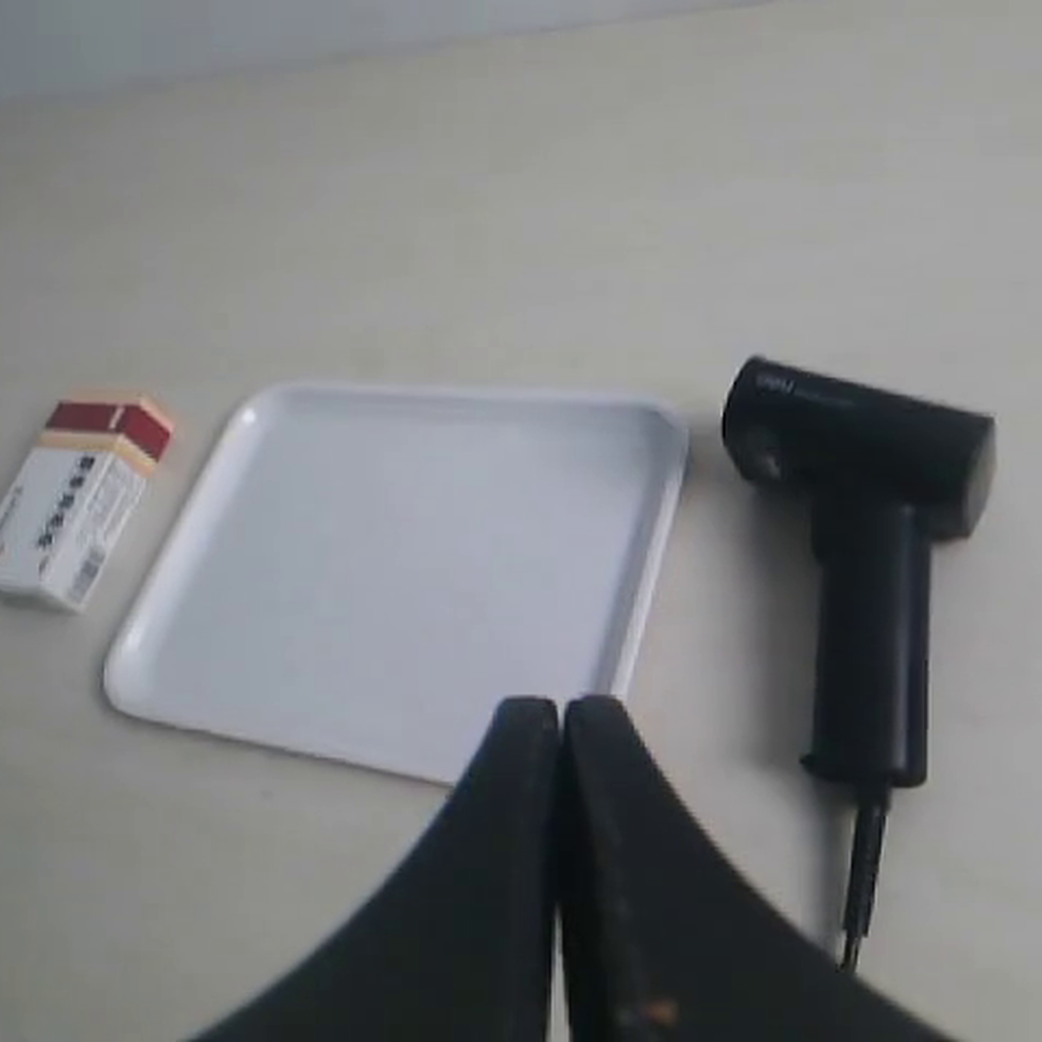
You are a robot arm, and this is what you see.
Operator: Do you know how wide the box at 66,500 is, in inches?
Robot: 2.5 inches.
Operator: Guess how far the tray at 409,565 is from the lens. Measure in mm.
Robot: 501 millimetres.
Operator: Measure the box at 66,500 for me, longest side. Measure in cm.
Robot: 11.5 centimetres.
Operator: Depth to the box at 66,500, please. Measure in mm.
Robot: 551 millimetres.
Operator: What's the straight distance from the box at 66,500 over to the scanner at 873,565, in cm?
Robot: 40.2 centimetres.
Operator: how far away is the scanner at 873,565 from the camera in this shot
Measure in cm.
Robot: 38.2 centimetres.
